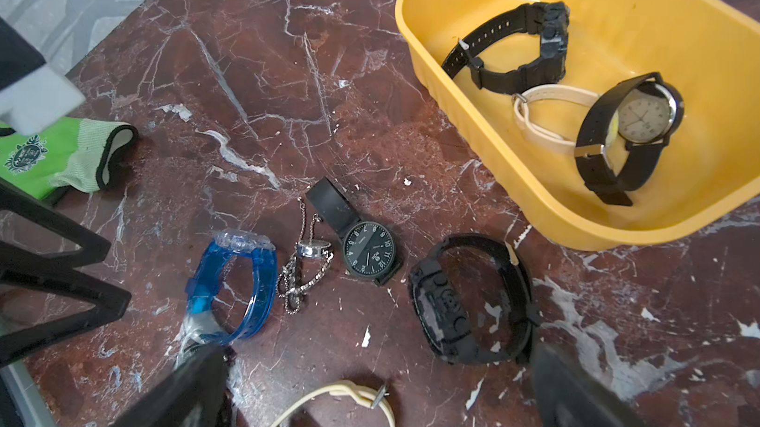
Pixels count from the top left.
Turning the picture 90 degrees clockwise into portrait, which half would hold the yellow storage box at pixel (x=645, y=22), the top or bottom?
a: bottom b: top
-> a
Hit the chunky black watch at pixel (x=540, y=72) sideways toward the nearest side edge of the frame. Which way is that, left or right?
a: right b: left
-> a
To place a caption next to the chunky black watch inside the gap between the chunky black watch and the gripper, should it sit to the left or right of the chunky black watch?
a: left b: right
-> a
